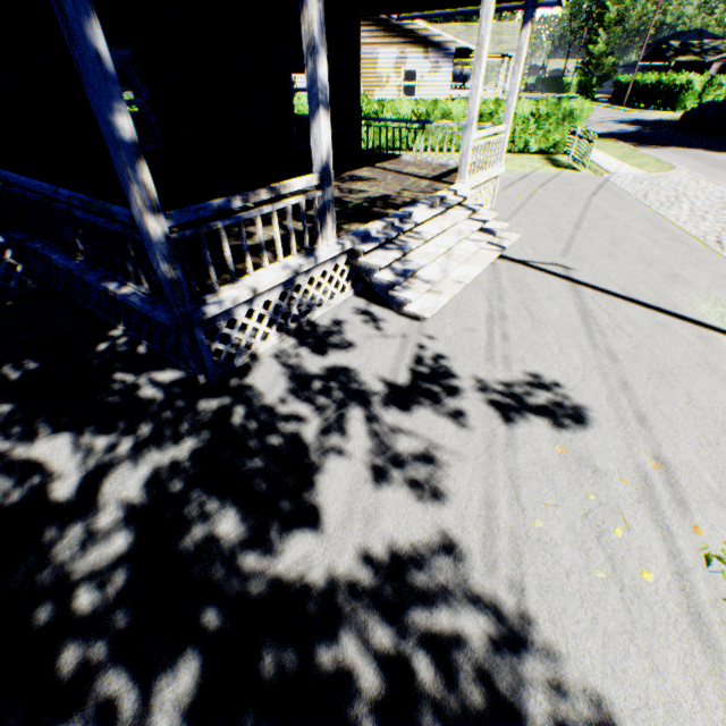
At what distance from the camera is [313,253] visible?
17.5 ft

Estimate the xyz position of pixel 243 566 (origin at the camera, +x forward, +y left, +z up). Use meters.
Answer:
(2.95, 0.97, -1.65)

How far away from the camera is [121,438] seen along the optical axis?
4.01 meters

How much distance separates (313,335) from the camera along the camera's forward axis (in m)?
5.59

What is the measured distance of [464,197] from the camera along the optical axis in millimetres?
8109

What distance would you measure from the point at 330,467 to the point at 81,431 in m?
2.89

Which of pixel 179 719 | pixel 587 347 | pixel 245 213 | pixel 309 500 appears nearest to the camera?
pixel 179 719

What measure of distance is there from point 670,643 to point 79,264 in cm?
742

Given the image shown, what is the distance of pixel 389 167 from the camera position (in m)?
10.9

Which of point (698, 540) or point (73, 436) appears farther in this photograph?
point (73, 436)

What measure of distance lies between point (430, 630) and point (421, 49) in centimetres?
2899

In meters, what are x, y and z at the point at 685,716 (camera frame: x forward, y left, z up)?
(2.24, -1.99, -2.18)

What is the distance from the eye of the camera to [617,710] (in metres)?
2.26

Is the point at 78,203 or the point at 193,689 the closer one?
the point at 193,689

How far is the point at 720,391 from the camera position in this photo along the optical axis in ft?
14.8

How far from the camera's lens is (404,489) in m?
3.49

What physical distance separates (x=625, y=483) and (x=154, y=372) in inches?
222

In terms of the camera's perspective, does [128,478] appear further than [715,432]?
No

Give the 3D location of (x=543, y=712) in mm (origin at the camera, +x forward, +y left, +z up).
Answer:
(2256, -1124, -2175)

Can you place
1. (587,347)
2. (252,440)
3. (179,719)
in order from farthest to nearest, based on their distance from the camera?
(587,347) → (252,440) → (179,719)

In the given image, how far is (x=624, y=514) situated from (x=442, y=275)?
4337mm

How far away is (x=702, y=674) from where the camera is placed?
239 cm

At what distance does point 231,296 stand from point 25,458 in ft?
8.92
